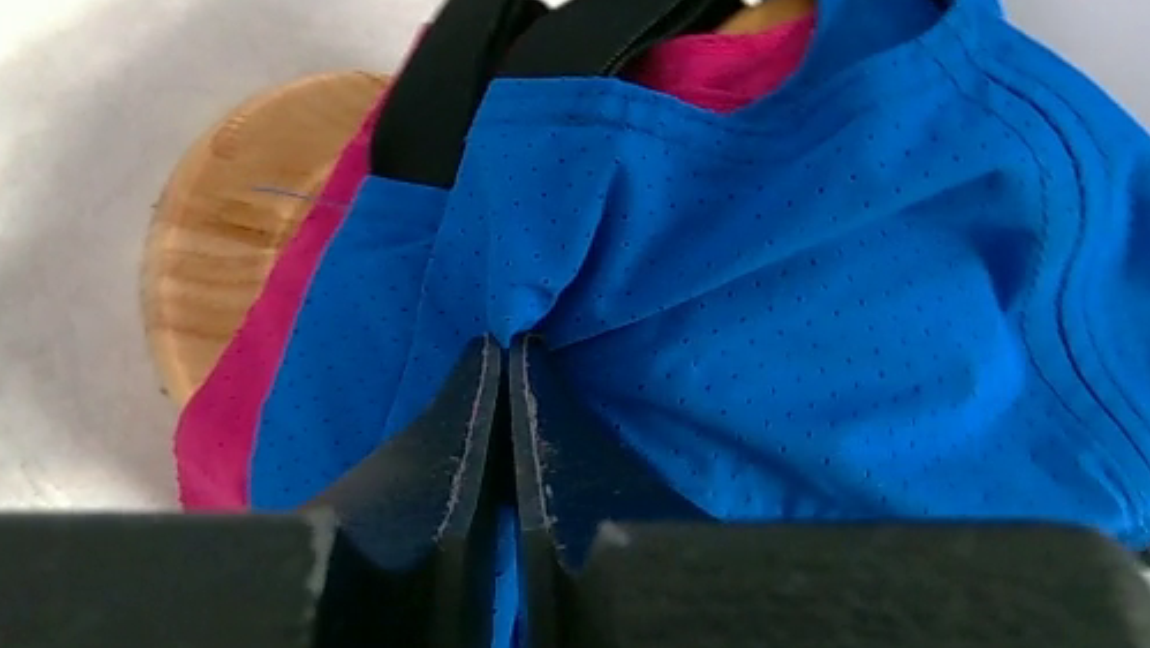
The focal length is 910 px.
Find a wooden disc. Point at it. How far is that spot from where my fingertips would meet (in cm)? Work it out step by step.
Where the fingertips would meet: at (504, 356), depth: about 14.9 cm
Wooden disc: at (236, 201), depth: about 29.2 cm
Forward = object depth - fingertip depth = 29.2 - 14.9 = 14.3 cm
Right of the fingertips: about -8.8 cm
Down from the fingertips: about -3.3 cm
Total distance = sqrt(forward^2 + right^2 + down^2) = sqrt(14.3^2 + (-8.8)^2 + (-3.3)^2) = 17.1 cm
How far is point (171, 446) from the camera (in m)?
0.300
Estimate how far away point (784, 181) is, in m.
0.144
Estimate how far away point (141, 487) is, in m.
0.294
